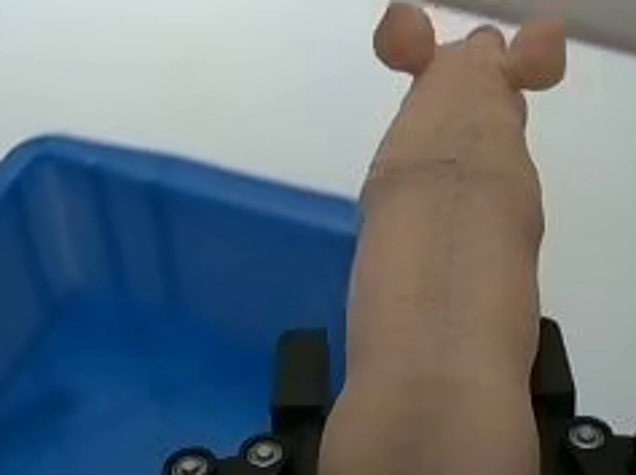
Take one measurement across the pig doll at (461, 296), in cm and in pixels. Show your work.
Physical size ≈ 2.7 cm
Edges: (353, 283), (539, 307)
Size in pixels = √((539 − 353)² + (307 − 283)²) = 188 px
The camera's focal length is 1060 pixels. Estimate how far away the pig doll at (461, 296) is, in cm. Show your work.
Depth = focal length × physical size ÷ size in pixels = 1060 × 2.7 ÷ 188 = 15.2 cm
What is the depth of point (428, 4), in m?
0.580
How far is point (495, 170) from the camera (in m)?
0.159
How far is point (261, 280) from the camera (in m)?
0.366
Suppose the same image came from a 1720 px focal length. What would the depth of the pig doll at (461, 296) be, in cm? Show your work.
Depth = focal length × physical size ÷ size in pixels = 1720 × 2.7 ÷ 188 = 24.7 cm
